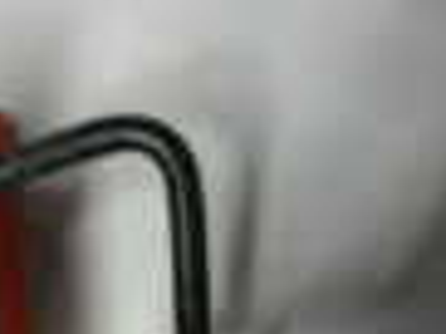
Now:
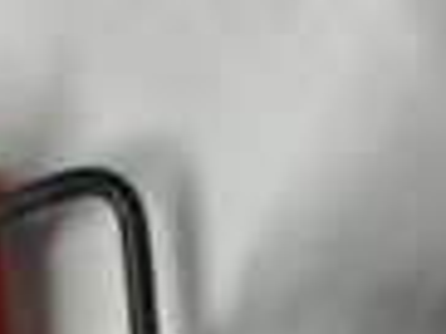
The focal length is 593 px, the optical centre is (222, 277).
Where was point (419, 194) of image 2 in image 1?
out of view
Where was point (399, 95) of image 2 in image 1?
out of view
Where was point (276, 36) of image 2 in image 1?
out of view
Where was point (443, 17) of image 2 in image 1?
out of view
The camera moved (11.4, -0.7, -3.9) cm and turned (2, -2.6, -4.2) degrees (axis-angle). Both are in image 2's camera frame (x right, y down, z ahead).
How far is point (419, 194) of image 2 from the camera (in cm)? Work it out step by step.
In image 1: out of view, so can't triangulate
Depth by eye ≈ 16.9 cm
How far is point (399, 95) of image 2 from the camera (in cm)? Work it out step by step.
In image 1: out of view, so can't triangulate
Depth by eye ≈ 16.6 cm
